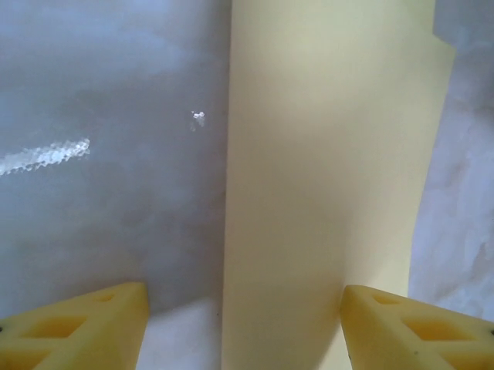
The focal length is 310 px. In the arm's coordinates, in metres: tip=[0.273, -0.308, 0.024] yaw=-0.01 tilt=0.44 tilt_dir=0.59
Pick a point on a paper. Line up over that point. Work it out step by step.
Paper: pixel (338, 81)
Where the gripper would land: (240, 293)
Error right in the picture: about 0.028 m
Error up in the picture: about 0.065 m
Picture right, in the arm's axes = (cos(yaw), sin(yaw)) = (cos(-0.01), sin(-0.01)) = (1.000, -0.010)
Picture up, in the arm's axes = (-sin(yaw), cos(yaw)) = (0.010, 1.000)
Move = error right * picture right + error up * picture up = 0.028 * (1.000, -0.010) + 0.065 * (0.010, 1.000) = (0.029, 0.065) m
Target = tip + move = (0.273, -0.308) + (0.029, 0.065) = (0.302, -0.243) m
Length of the move = sqrt(0.029^2 + 0.065^2) = 0.071 m
Lined up before moving (within 0.02 m)? 0.071 >= 0.02, so no
